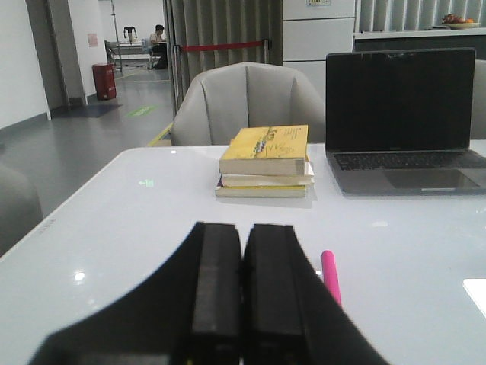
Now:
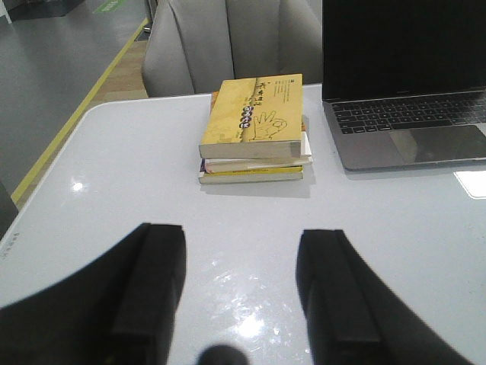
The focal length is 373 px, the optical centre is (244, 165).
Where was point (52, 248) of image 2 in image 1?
[83, 229]
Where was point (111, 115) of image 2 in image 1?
[142, 155]
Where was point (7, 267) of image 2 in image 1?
[43, 239]
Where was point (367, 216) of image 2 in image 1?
[361, 220]
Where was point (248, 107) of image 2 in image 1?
[262, 141]
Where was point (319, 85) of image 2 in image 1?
[323, 144]
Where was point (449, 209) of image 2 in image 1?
[433, 218]
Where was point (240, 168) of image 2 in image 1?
[252, 184]
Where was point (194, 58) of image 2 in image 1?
[216, 127]
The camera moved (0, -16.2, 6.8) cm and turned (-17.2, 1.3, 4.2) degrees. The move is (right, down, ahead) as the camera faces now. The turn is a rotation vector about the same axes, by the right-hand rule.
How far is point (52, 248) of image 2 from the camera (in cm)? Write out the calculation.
Same point in image 1: (83, 229)
Lens distortion: small
Corrected for the turn = (83, 229) rotated by (17.2, -1.3, -4.2) degrees = (76, 128)
Disparity in y = 128 - 248 = -120 px
Pixels from centre = 128 - 165 = -37 px
Depth = (focal length * move down - pixels from centre * move ahead) / disparity = (373 * (-16.2) - (-37) * 6.8) / (-120) = (-6042.6 - (-251.6)) / (-120) = -5791 / (-120) = 48.3 cm
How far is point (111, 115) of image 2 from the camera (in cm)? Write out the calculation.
Same point in image 1: (142, 155)
Lens distortion: small
Corrected for the turn = (142, 155) rotated by (17.2, -1.3, -4.2) degrees = (122, 47)
Disparity in y = 47 - 115 = -68 px
Pixels from centre = 47 - 165 = -118 px
Depth = (focal length * move down - pixels from centre * move ahead) / disparity = (373 * (-16.2) - (-118) * 6.8) / (-68) = (-6042.6 - (-802.4)) / (-68) = -5240.2 / (-68) = 77.1 cm
